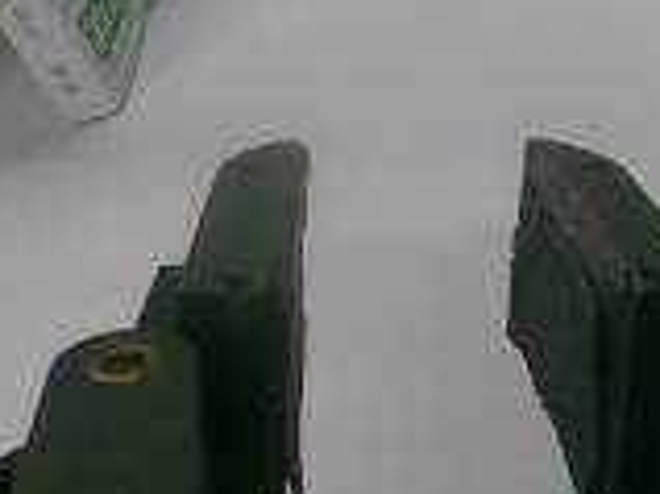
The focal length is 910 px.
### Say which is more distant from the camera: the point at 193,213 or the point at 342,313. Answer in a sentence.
Looking at the point at 193,213 and the point at 342,313, the one further back is the point at 193,213.

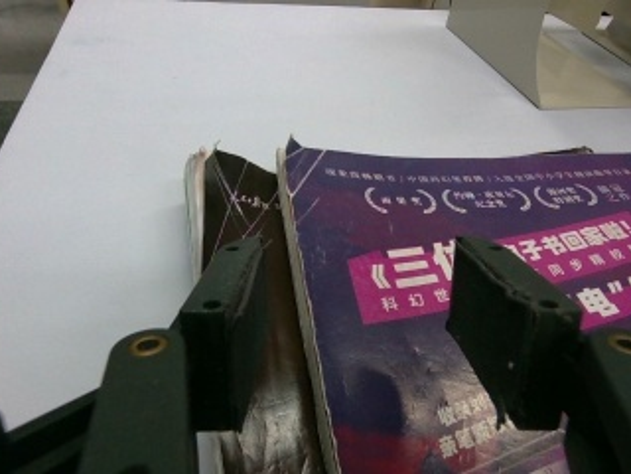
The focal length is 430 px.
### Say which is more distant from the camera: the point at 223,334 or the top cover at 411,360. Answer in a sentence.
Looking at the point at 223,334 and the top cover at 411,360, the one further back is the top cover at 411,360.

